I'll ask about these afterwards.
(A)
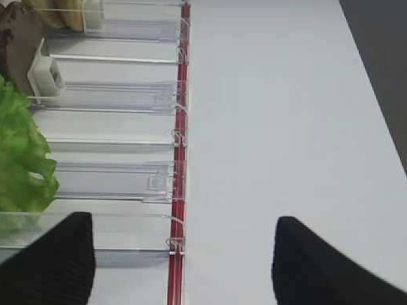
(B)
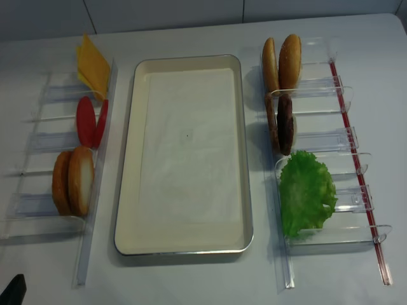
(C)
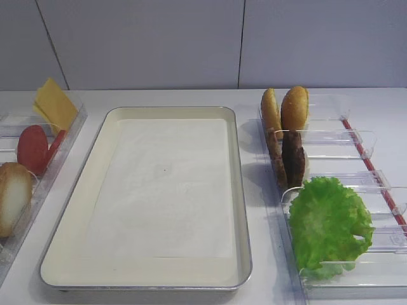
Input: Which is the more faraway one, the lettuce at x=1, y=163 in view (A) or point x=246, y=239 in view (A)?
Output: point x=246, y=239 in view (A)
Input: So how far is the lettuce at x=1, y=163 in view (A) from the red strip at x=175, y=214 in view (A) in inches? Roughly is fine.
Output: about 5 inches
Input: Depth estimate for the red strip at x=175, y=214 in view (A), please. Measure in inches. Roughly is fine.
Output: about 12 inches
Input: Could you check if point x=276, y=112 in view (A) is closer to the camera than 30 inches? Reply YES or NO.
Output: YES
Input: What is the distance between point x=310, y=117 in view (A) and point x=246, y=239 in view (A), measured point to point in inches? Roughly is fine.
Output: about 6 inches
